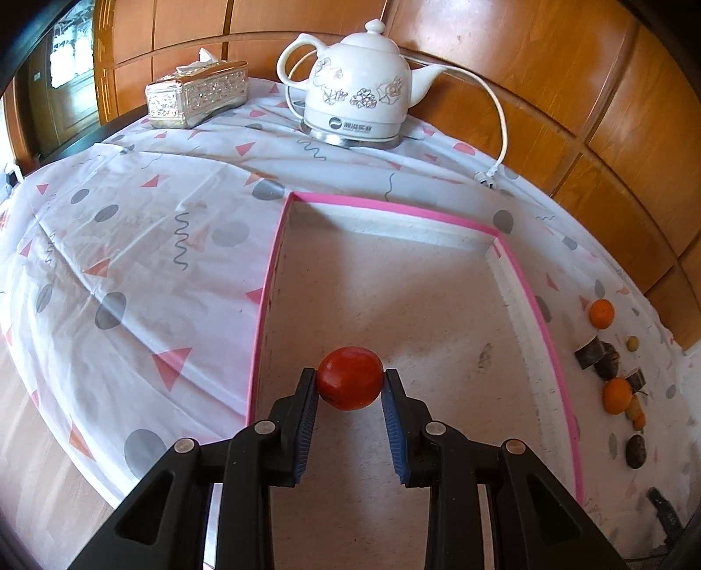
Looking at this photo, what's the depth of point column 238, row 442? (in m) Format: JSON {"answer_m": 0.065}
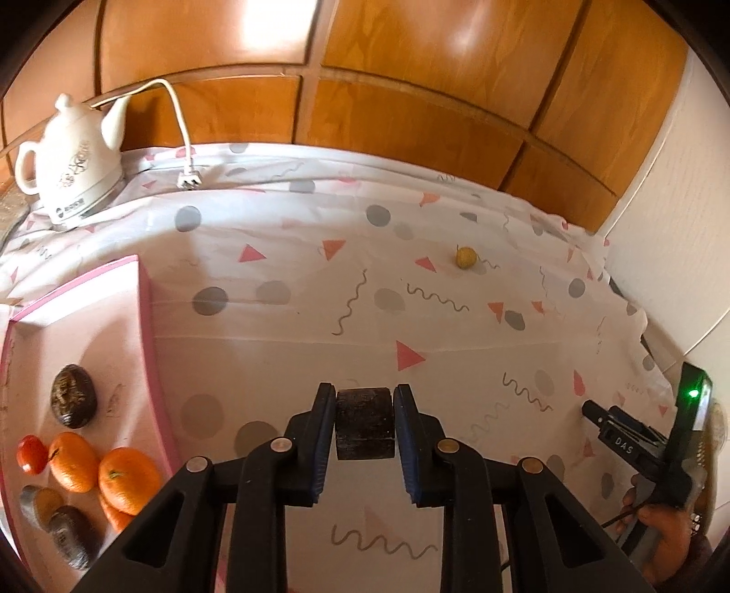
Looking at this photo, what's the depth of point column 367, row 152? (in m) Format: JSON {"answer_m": 0.395}
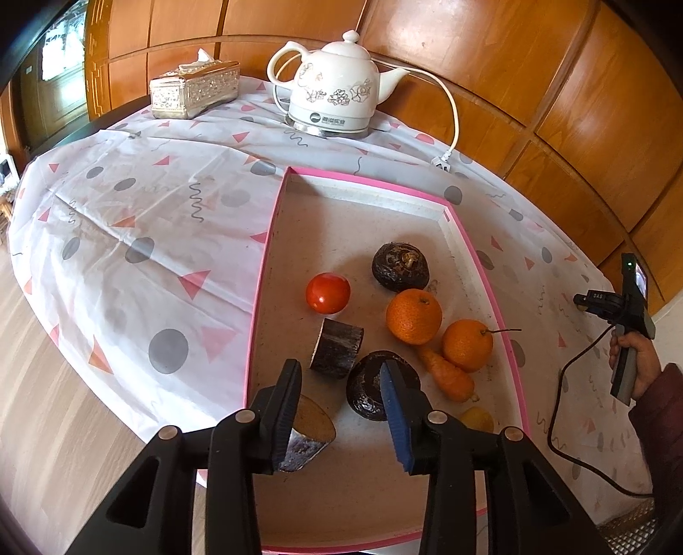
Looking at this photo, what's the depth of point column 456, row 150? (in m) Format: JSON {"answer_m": 0.438}
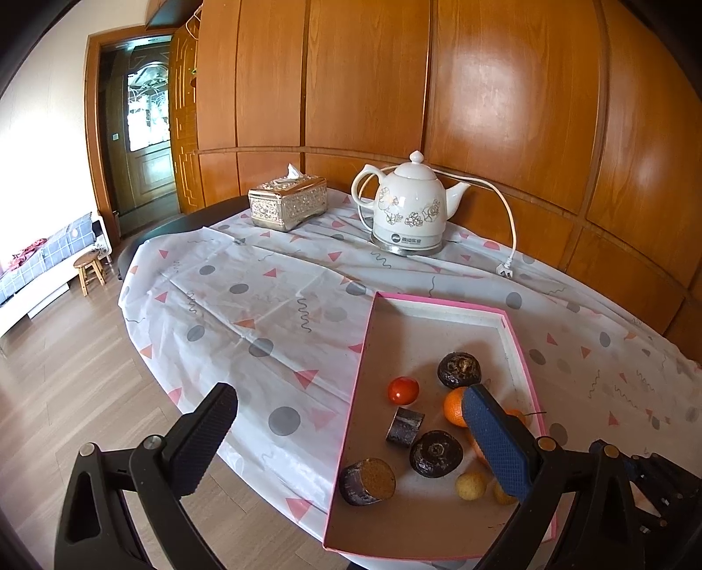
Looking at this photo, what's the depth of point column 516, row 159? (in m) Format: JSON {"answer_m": 0.414}
